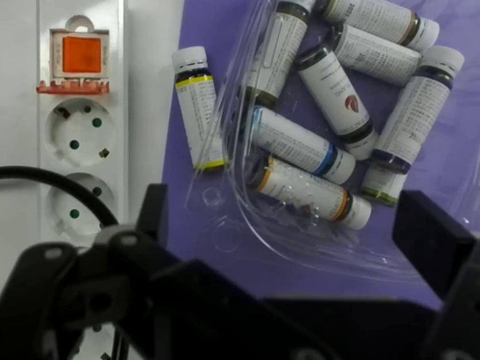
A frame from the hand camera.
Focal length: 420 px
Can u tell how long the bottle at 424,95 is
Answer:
80 millimetres.
